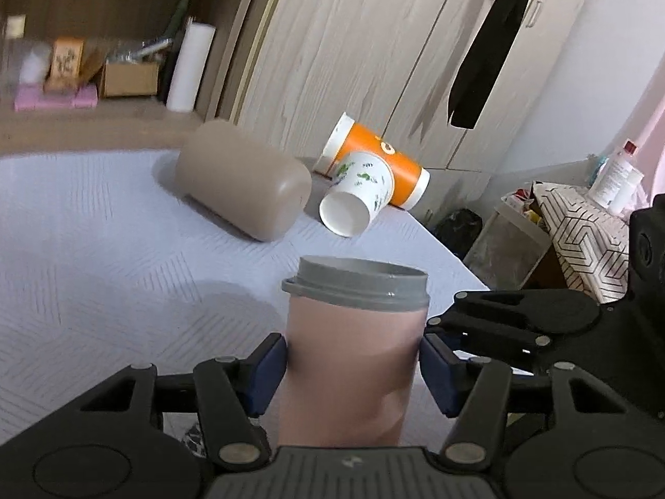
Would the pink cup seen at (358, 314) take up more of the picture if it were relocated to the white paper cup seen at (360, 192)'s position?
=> no
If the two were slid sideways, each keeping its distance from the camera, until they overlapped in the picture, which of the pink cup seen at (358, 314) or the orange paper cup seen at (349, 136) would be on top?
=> the pink cup
